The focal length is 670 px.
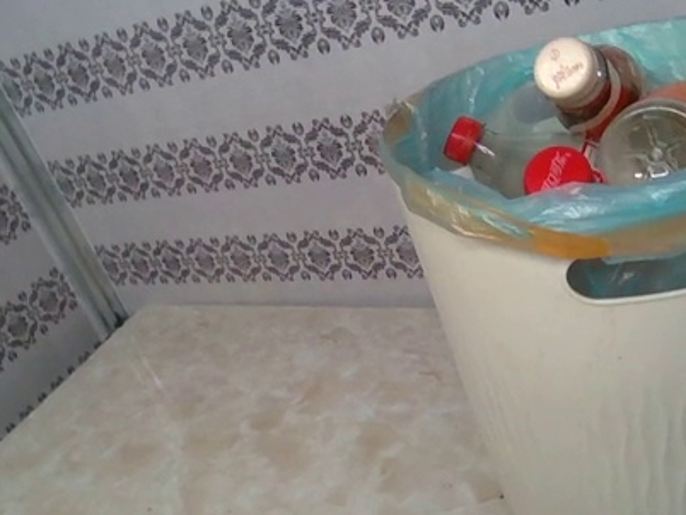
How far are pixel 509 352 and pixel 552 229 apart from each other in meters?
0.10

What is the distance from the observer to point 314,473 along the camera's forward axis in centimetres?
60.8

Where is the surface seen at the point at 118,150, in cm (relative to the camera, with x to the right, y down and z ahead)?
(-28.2, -13.3, 86.8)

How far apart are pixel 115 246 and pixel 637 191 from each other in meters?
0.83

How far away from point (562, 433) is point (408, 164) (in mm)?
179

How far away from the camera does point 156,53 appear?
766 mm

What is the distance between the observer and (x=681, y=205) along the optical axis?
0.864ft

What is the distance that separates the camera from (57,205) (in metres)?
0.96

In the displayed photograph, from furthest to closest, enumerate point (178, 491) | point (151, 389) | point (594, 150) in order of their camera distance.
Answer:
point (151, 389)
point (178, 491)
point (594, 150)

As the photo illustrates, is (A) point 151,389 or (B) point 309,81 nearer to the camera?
(B) point 309,81

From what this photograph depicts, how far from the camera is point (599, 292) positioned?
12.03 inches

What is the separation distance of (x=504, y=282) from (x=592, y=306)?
0.04m

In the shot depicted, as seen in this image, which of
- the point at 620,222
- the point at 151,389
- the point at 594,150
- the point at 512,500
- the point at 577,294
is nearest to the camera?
the point at 620,222

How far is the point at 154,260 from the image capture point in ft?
3.13

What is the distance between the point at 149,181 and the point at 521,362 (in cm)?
64.5

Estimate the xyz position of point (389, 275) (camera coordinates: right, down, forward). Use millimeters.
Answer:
(56, 22, 798)

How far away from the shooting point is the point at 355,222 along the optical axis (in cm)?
77.8

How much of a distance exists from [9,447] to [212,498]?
0.33 m

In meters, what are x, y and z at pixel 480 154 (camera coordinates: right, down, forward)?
(0.092, -0.068, 0.450)

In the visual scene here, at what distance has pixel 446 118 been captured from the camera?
466 millimetres

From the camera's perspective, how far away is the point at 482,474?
547mm

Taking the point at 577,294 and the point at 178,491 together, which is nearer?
the point at 577,294
